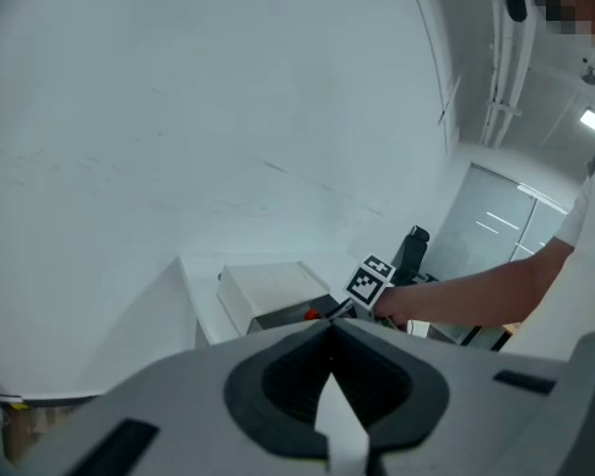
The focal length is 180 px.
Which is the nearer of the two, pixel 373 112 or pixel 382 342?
pixel 382 342

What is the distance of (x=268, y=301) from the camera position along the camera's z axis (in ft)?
1.18

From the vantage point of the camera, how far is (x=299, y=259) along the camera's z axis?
0.74 metres

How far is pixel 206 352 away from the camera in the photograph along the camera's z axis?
0.07 metres

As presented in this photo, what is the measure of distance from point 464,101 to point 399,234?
178.6 cm

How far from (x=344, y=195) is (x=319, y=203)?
153 millimetres

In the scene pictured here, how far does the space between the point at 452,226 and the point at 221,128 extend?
107.88 inches

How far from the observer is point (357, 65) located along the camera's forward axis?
45.9 centimetres

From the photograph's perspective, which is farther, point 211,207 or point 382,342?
point 211,207

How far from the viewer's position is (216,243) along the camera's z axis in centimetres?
52.1

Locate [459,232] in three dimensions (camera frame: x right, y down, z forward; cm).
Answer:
(212.6, -5.7, 189.1)

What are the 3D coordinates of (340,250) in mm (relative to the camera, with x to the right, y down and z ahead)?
(243, 75, 1033)

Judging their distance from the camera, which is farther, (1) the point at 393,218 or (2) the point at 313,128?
(1) the point at 393,218

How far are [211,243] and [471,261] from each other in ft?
9.16

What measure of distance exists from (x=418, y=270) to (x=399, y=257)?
498mm

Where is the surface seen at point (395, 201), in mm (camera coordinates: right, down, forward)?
(722, -270, 1232)

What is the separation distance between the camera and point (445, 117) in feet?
3.64

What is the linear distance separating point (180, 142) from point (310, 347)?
0.44 m

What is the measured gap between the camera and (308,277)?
503 millimetres

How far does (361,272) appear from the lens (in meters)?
0.31

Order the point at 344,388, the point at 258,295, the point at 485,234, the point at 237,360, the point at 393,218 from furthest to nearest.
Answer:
the point at 485,234
the point at 393,218
the point at 258,295
the point at 344,388
the point at 237,360

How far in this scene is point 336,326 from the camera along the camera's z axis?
9.8 centimetres

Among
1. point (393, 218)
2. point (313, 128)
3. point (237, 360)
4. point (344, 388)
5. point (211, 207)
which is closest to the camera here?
point (237, 360)
